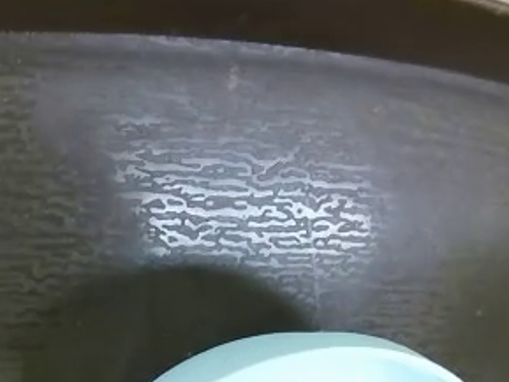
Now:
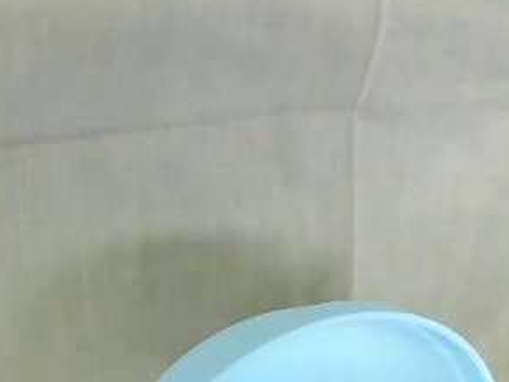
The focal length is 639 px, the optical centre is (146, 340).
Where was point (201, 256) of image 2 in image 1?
[385, 259]
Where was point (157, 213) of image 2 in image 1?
[353, 209]
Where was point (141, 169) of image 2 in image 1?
[345, 161]
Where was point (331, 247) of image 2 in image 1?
[494, 265]
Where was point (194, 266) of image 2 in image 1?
[377, 269]
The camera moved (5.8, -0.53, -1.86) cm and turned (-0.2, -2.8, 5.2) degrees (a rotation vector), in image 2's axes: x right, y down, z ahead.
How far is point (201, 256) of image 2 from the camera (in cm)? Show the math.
In image 1: (385, 259)
Lens distortion: too large to triangulate
Depth ~ 18.9 cm
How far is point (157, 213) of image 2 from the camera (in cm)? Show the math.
In image 1: (353, 209)
Lens distortion: too large to triangulate
Depth ~ 18.3 cm
